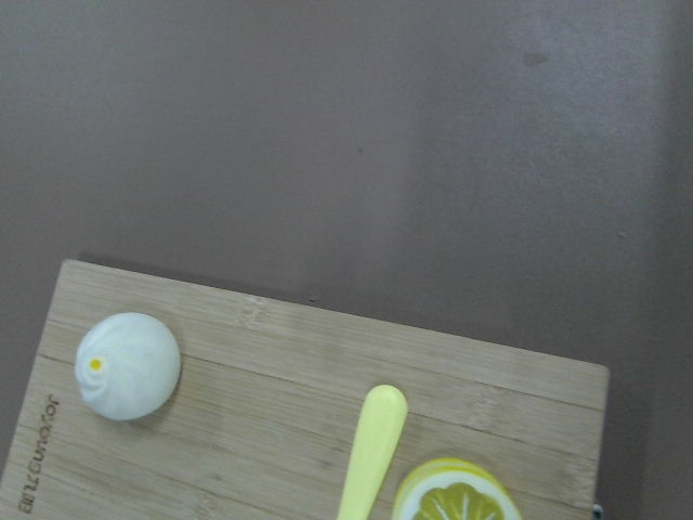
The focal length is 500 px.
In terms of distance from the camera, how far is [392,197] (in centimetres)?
29.7

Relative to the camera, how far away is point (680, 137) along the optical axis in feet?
0.858

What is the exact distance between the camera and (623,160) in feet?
0.875

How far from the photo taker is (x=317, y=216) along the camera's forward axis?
1.007 feet

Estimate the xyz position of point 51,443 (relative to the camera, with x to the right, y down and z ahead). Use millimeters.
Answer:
(-182, 114, 306)

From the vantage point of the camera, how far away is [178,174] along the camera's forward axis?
1.114 ft

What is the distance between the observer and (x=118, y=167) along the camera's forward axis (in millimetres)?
354

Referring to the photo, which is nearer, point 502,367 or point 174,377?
point 502,367

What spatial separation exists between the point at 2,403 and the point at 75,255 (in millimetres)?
112

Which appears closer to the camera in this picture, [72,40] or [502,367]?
[502,367]

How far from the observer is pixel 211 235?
324 millimetres

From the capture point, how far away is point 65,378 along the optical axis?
1.026 feet

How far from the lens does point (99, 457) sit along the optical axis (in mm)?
296

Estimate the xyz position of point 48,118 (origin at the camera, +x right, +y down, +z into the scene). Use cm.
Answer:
(-22.8, -10.7, 38.0)

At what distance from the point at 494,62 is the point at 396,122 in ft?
0.219

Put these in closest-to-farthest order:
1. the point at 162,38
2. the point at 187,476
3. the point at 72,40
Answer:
the point at 187,476
the point at 162,38
the point at 72,40

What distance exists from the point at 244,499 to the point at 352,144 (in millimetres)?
213

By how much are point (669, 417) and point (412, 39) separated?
0.253 meters

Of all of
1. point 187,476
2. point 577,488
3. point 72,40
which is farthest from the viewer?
point 72,40

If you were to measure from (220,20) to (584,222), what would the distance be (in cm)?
27.7

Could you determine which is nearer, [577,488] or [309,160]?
[577,488]

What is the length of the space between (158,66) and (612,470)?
37.8cm

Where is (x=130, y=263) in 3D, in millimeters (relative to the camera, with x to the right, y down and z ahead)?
(-146, 4, 336)
